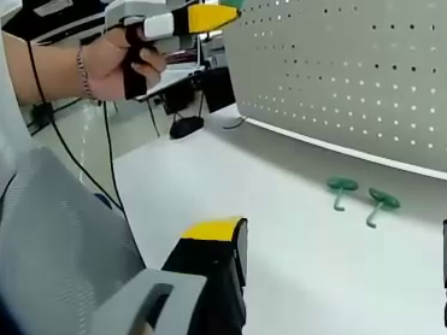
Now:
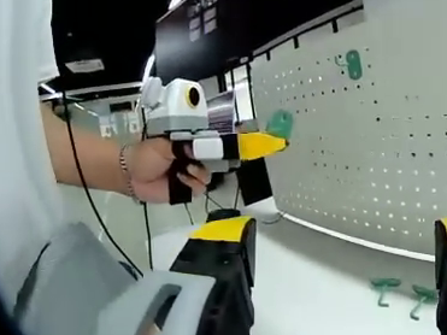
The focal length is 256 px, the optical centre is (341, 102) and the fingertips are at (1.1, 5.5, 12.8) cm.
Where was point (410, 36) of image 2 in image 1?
out of view
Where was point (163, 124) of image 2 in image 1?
[118, 13]
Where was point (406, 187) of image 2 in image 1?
[367, 92]
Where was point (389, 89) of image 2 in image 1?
out of view
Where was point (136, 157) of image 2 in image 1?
[93, 53]
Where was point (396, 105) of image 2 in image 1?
[361, 7]
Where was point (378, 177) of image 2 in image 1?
[339, 79]
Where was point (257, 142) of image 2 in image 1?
[208, 13]
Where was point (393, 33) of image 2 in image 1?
out of view
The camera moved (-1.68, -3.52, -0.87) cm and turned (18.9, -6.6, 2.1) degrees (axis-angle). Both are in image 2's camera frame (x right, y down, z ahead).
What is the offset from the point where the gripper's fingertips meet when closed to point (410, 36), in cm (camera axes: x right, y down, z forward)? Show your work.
Match in image 1: out of view, so can't triangulate
Depth: about 31.8 cm
Right of the camera: about 9.0 cm
Down from the camera: about -8.6 cm
Offset = (right, down, depth) - fingertips = (9.0, -8.6, 31.8) - (1.1, 5.5, 12.8) = (7.9, -14.1, 19.0) cm
If I closed now, would that point be between the fingertips? no
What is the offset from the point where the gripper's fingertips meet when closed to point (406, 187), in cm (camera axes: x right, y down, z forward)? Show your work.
Match in image 1: (367, 92)
Lens distortion: too large to triangulate
Depth: about 34.7 cm
Right of the camera: about 9.5 cm
Down from the camera: about 12.3 cm
Offset = (right, down, depth) - fingertips = (9.5, 12.3, 34.7) - (1.1, 5.5, 12.8) = (8.4, 6.8, 21.9) cm
If I closed now, would that point be between the fingertips? no
